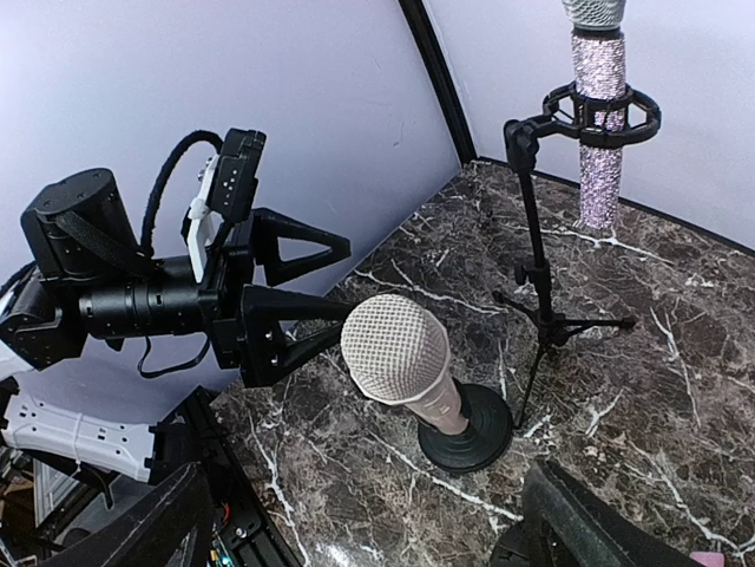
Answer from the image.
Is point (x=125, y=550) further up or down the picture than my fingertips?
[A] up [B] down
B
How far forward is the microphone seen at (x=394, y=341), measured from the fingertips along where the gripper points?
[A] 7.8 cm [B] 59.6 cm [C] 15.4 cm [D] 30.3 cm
A
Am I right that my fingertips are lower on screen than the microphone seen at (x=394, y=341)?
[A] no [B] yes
B
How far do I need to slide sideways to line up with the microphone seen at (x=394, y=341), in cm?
right by 1.1 cm
